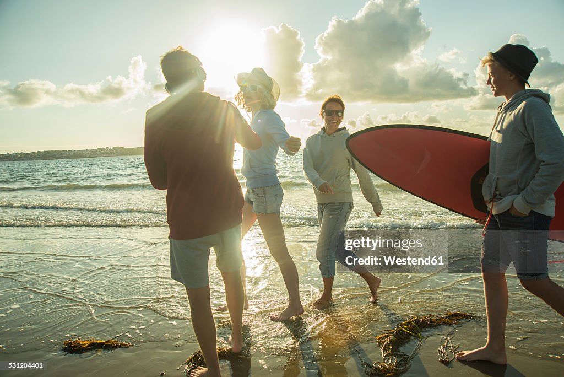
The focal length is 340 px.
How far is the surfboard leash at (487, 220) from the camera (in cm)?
221.9
